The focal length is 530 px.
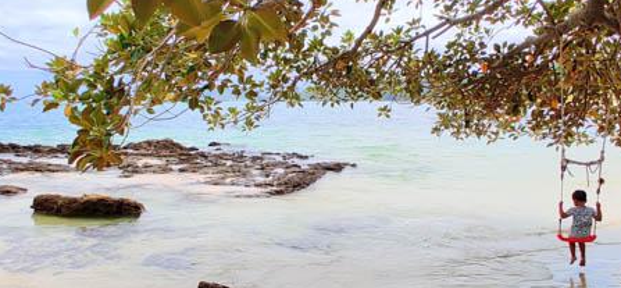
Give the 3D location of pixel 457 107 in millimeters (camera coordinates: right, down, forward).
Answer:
(1705, -420, 6294)

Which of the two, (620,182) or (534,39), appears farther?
(620,182)

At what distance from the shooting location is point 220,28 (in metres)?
1.03

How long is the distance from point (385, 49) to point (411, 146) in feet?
79.3

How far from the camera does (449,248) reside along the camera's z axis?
9529mm

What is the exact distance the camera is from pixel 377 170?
21003 millimetres

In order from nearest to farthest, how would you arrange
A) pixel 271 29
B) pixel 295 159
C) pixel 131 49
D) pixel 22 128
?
pixel 271 29 → pixel 131 49 → pixel 295 159 → pixel 22 128

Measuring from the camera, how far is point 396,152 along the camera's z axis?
88.4 ft

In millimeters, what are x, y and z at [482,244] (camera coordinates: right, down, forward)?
(3152, 1850, 9908)

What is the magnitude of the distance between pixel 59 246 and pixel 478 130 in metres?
6.92

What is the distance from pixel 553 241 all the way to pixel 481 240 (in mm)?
1252

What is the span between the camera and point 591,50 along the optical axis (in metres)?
4.70

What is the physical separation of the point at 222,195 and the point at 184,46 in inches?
452

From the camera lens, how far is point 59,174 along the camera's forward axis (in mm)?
17799

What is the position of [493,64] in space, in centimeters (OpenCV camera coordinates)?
(181, -78, 538)

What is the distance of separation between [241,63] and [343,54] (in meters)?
1.28

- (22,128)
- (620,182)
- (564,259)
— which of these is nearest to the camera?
(564,259)

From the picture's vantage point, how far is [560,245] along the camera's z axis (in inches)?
377

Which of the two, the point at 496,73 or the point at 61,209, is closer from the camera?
the point at 496,73

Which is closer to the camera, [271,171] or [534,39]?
[534,39]

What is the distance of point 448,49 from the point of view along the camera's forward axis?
5.72 meters

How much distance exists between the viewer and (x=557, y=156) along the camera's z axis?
24.6 m

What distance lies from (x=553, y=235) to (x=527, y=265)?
8.82ft
